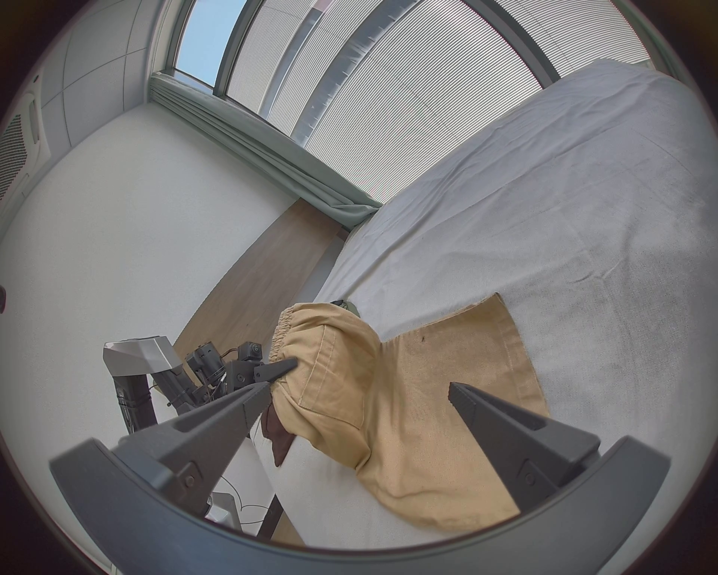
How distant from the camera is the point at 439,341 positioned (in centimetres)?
26.0

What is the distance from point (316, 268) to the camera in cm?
123.2

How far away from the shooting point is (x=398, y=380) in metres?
0.281

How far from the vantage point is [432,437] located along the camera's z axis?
0.629 feet

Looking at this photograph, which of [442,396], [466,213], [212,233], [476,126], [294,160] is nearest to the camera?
[442,396]

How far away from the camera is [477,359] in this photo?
199mm

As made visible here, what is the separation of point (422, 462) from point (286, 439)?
393 millimetres

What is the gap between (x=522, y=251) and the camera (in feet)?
0.765

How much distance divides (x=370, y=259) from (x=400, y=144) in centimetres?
77.2

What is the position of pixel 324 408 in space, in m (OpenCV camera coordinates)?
(-0.040, 0.141, 0.204)

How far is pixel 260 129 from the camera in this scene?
0.963m

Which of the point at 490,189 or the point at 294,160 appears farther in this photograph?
the point at 294,160

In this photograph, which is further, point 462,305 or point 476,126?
point 476,126

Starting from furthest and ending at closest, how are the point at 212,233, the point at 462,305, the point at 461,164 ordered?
the point at 212,233
the point at 461,164
the point at 462,305

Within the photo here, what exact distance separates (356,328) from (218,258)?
102.6 centimetres

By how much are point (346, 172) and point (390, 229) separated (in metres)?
0.676

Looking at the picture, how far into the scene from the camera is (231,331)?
2.733ft

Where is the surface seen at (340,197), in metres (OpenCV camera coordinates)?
(-0.124, -0.609, 1.239)

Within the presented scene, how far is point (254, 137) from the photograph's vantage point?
998 millimetres

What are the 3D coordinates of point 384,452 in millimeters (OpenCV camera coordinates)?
(36, 231, 220)

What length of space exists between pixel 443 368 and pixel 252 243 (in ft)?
3.889

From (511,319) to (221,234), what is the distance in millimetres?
1309

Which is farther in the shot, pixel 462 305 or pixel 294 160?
pixel 294 160
